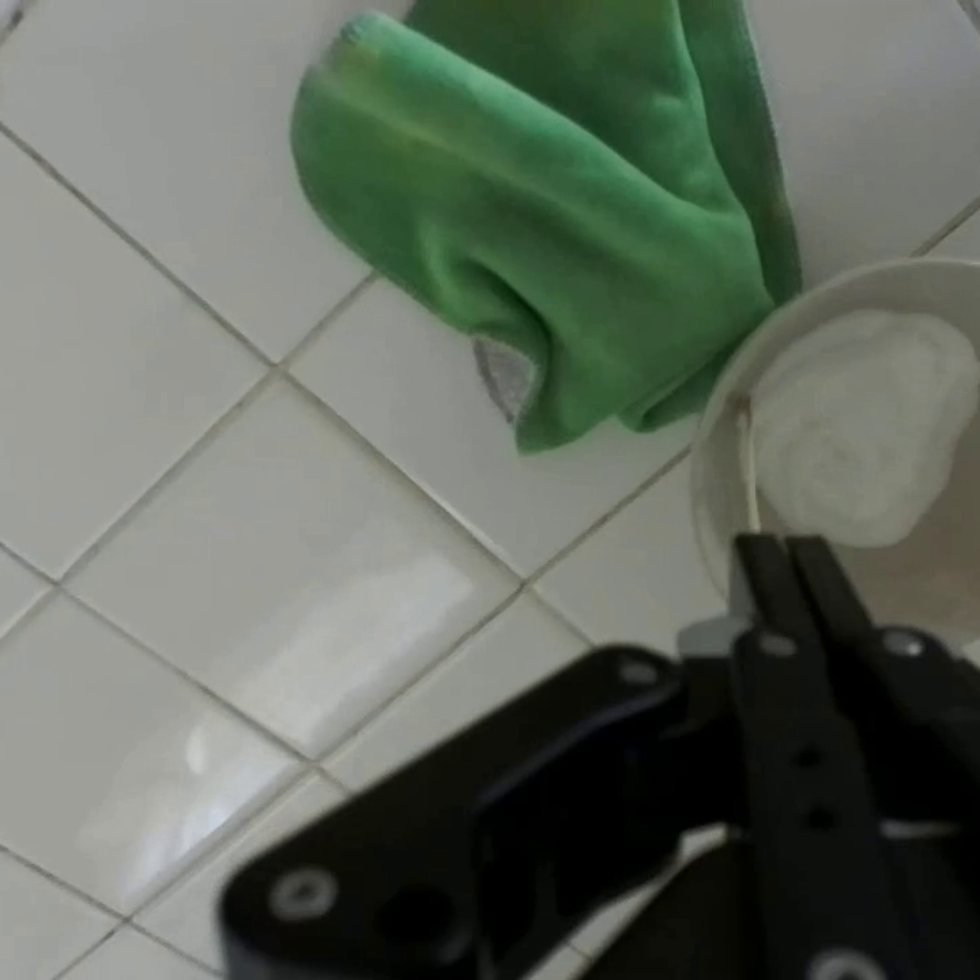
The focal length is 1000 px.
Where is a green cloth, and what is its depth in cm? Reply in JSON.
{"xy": [532, 134], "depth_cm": 26.1}
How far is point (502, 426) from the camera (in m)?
0.33
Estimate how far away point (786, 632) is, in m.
0.13
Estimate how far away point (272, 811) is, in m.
0.39
